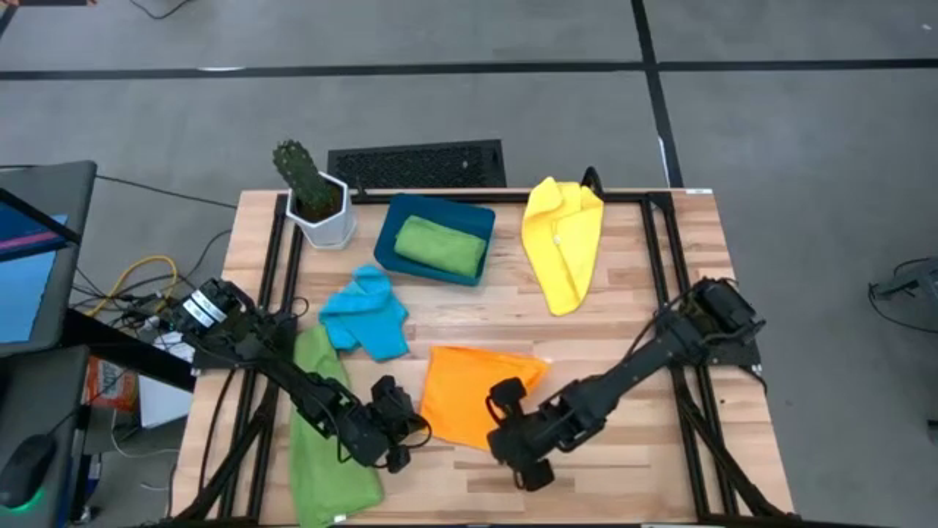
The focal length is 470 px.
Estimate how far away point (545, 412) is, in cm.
71.3
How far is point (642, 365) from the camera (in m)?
0.659
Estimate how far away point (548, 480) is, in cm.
80.1
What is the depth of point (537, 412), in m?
0.779
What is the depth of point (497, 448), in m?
0.761
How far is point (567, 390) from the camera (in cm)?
69.9
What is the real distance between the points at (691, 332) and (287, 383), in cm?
60.1
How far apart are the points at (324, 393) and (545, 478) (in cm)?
40.4
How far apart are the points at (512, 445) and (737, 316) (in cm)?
37.1
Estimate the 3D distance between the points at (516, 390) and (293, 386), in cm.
38.0
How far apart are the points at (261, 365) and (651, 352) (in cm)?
56.2
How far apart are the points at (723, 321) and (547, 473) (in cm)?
38.7
